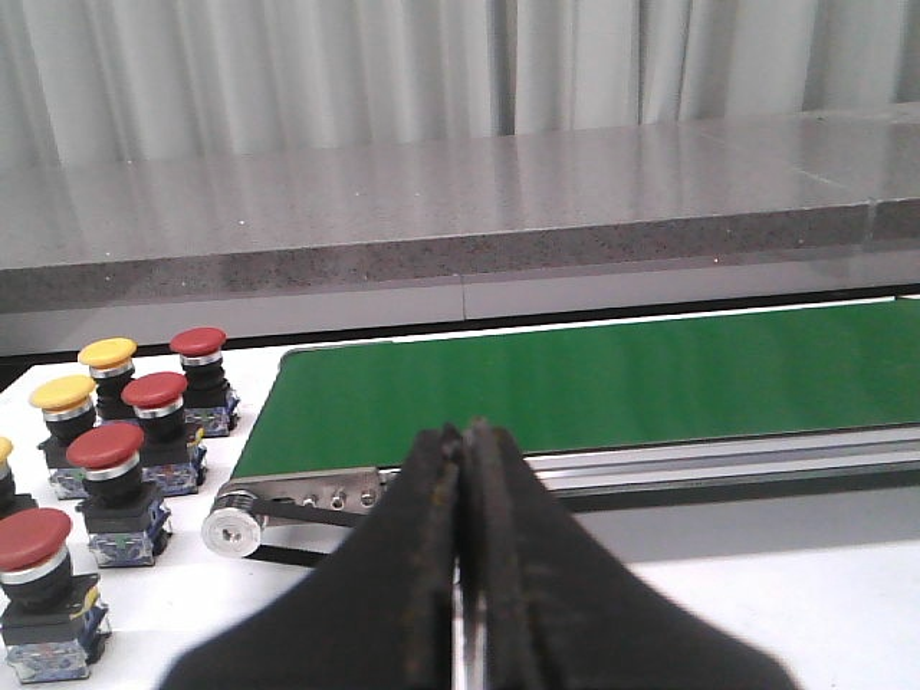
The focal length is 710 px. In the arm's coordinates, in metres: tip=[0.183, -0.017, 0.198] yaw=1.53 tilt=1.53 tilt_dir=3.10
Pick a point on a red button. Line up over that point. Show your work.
Red button: pixel (33, 532)
Spot straight below the gripper: below the picture
Error right in the picture ≈ -0.192 m
Error up in the picture ≈ 0.163 m
Picture right, in the arm's axes = (cos(yaw), sin(yaw)) = (cos(1.53), sin(1.53)) = (0.041, 0.999)
Picture up, in the arm's axes = (-sin(yaw), cos(yaw)) = (-0.999, 0.041)
Move = error right × picture right + error up × picture up = -0.192 × (0.041, 0.999) + 0.163 × (-0.999, 0.041) = (-0.171, -0.185) m
Goal = tip + move = (0.183, -0.017) + (-0.171, -0.185) = (0.012, -0.202) m
Length of the move = √((-0.171)² + (-0.185)²) = 0.252 m
Lined up to begin with (within 0.02 m)? 0.252 ≥ 0.02, so no
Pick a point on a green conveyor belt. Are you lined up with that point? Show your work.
Green conveyor belt: pixel (828, 367)
Spot straight below the gripper: below the picture
Error right in the picture ≈ 0.215 m
Error up in the picture ≈ 0.275 m
Picture right, in the arm's axes = (cos(yaw), sin(yaw)) = (cos(1.53), sin(1.53)) = (0.041, 0.999)
Picture up, in the arm's axes = (-sin(yaw), cos(yaw)) = (-0.999, 0.041)
Move = error right × picture right + error up × picture up = 0.215 × (0.041, 0.999) + 0.275 × (-0.999, 0.041) = (-0.266, 0.226) m
Goal = tip + move = (0.183, -0.017) + (-0.266, 0.226) = (-0.083, 0.209) m
Length of the move = √((-0.266)² + 0.226²) = 0.349 m
Lined up (within 0.02 m)? 0.349 ≥ 0.02, so no
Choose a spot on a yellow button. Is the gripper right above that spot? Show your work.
Yellow button: pixel (62, 394)
Spot straight below the gripper: below the picture
Error right in the picture ≈ -0.247 m
Error up in the picture ≈ 0.299 m
Picture right, in the arm's axes = (cos(yaw), sin(yaw)) = (cos(1.53), sin(1.53)) = (0.041, 0.999)
Picture up, in the arm's axes = (-sin(yaw), cos(yaw)) = (-0.999, 0.041)
Move = error right × picture right + error up × picture up = -0.247 × (0.041, 0.999) + 0.299 × (-0.999, 0.041) = (-0.309, -0.234) m
Goal = tip + move = (0.183, -0.017) + (-0.309, -0.234) = (-0.126, -0.251) m
Length of the move = √((-0.309)² + (-0.234)²) = 0.388 m
Lined up (within 0.02 m)? 0.388 ≥ 0.02, so no
